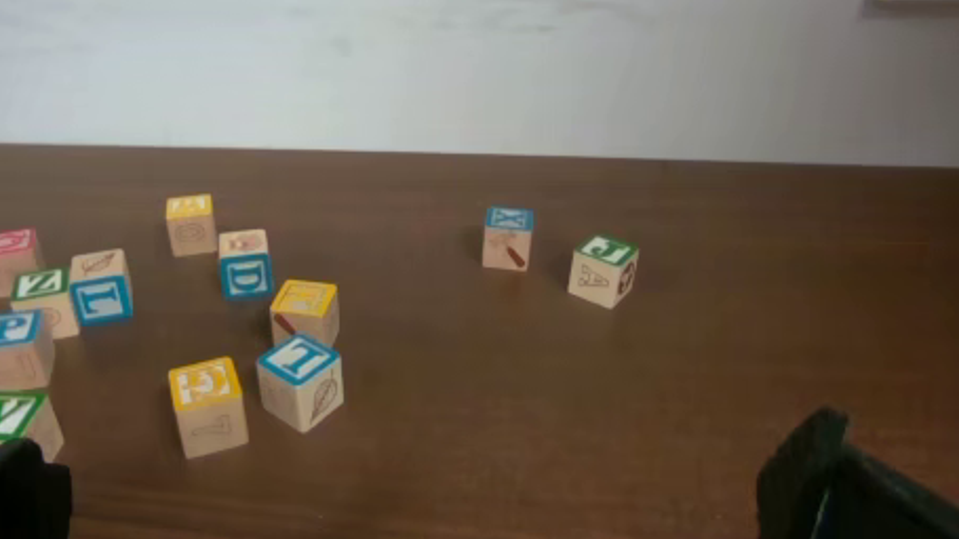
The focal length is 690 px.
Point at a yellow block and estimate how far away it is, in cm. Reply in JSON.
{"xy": [205, 382], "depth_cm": 32.3}
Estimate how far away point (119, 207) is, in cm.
54.7
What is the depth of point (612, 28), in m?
0.58
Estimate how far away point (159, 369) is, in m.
0.38
